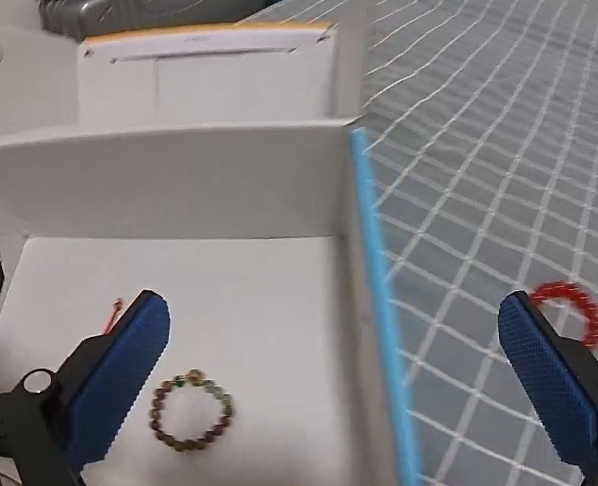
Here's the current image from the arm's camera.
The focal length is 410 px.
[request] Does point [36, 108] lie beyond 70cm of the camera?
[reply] no
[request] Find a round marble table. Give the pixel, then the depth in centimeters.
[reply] no round marble table in this image
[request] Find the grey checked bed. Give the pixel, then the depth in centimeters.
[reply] [593, 150], 43.4cm
